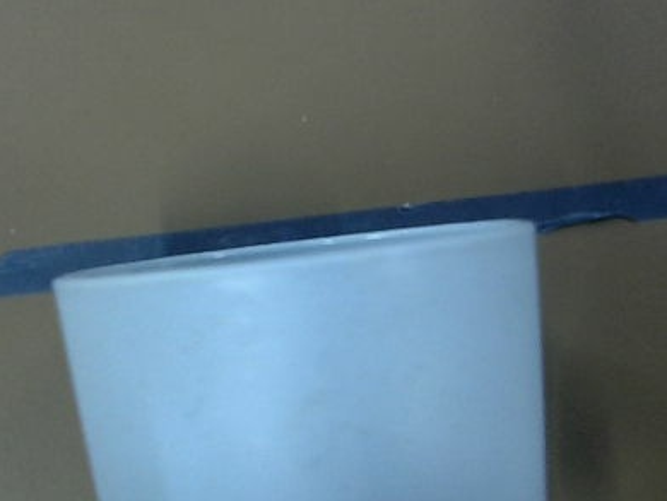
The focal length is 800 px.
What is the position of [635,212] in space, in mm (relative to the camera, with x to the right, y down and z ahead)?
(69, -9, 190)

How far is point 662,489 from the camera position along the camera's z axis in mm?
186

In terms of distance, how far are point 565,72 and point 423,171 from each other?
41mm

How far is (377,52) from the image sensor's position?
0.182 meters

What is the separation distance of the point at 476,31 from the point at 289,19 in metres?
0.043

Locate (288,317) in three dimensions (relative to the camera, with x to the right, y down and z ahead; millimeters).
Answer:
(-6, 9, 107)

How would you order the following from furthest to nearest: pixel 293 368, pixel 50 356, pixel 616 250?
pixel 616 250
pixel 50 356
pixel 293 368

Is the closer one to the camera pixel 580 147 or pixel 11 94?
pixel 11 94

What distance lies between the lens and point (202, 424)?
111mm

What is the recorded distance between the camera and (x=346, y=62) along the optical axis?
0.181 metres

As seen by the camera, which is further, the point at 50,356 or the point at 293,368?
the point at 50,356

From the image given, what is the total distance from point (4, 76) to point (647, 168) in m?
0.146

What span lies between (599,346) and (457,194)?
4.8cm

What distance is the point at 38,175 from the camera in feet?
0.551

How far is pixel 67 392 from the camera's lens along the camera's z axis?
0.166 meters

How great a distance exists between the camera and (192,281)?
0.107m

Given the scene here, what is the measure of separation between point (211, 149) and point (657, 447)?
0.122 meters

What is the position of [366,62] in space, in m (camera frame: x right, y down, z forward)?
(0.007, -0.042, 0.182)

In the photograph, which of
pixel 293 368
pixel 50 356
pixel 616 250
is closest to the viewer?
pixel 293 368

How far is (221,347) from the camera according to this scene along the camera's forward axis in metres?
0.108

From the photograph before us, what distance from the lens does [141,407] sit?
0.375 ft

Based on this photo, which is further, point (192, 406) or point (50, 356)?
point (50, 356)

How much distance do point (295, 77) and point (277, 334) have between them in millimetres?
87
